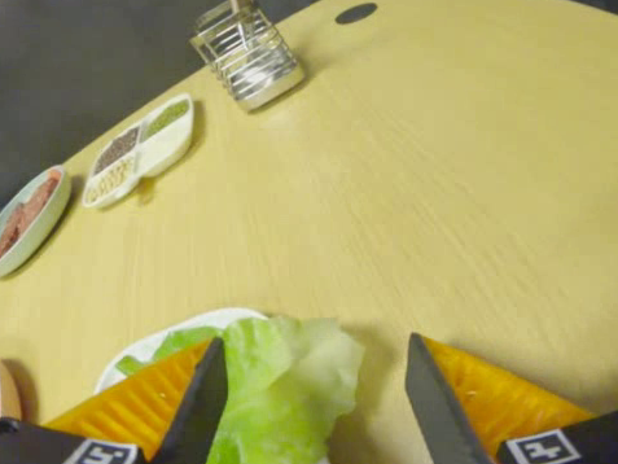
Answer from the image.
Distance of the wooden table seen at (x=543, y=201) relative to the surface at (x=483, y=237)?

Measured in 3D, the distance from the surface at (x=483, y=237) to the wooden table seen at (x=543, y=201) is 3.5 centimeters.

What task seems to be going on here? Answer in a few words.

Picking up lettuce leaves

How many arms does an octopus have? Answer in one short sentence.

An octopus has eight arms.

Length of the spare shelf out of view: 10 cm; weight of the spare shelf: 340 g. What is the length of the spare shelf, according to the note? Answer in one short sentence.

The spare shelf is 10 cm long.

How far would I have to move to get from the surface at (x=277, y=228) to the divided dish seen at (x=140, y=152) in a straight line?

Between the surface at (x=277, y=228) and the divided dish seen at (x=140, y=152), the distance is 26.2 centimeters.

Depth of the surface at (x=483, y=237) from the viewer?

Relative to the camera, the surface at (x=483, y=237) sits at a depth of 18.5 centimeters.

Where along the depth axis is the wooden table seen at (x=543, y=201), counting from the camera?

The photo places the wooden table seen at (x=543, y=201) at a depth of 17.8 centimeters.

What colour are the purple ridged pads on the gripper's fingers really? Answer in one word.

Orange

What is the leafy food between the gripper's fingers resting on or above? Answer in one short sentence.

The leafy food is over a white plate.

